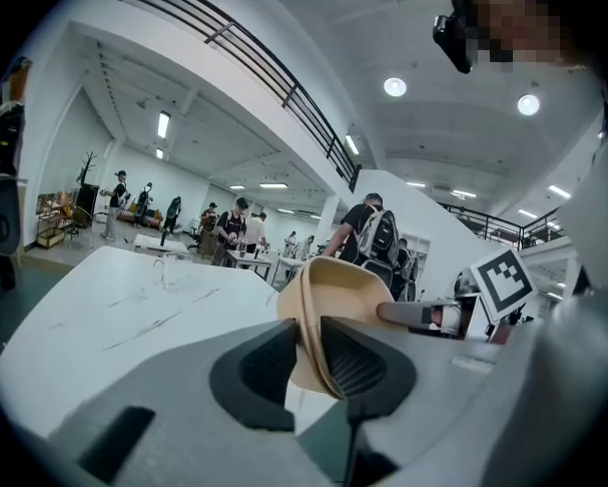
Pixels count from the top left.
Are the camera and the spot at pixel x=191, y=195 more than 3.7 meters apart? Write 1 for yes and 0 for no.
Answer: 1
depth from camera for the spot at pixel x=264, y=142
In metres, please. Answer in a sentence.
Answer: I'd say 2.70 meters.
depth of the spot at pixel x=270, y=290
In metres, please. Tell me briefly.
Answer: Roughly 0.64 meters from the viewpoint.
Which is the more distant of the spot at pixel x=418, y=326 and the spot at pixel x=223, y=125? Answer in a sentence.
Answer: The spot at pixel x=223, y=125 lies farther out.
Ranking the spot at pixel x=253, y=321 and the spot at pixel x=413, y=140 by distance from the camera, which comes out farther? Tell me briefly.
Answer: The spot at pixel x=413, y=140, I'd say.
